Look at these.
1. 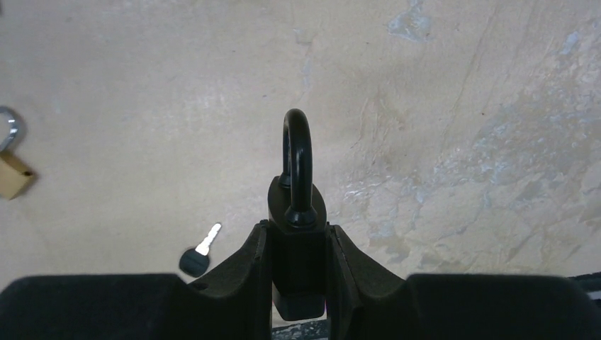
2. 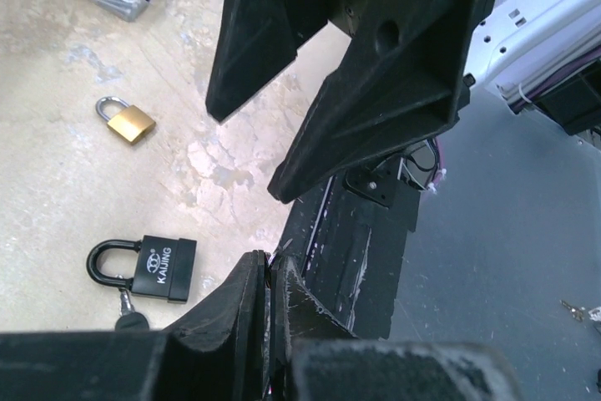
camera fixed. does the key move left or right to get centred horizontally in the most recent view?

right

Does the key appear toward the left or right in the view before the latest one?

left

